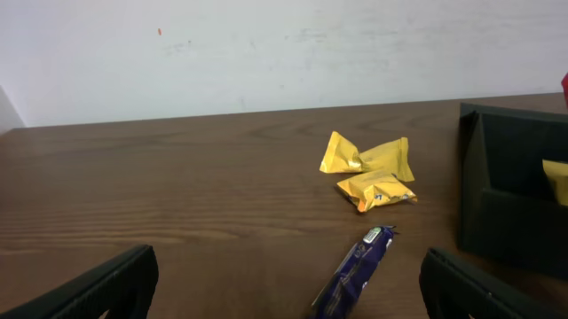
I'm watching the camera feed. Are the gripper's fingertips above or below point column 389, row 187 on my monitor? Below
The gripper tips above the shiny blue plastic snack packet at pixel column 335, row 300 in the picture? Yes
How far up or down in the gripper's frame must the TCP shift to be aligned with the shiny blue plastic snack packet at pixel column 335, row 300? Down by 4.6 in
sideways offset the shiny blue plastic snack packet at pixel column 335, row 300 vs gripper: Right by 1.5 in
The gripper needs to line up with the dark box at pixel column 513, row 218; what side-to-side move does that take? Right by 7.6 in
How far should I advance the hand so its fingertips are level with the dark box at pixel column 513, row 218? About 4.9 in
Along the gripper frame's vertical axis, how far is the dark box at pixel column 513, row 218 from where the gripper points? Down by 3.0 in
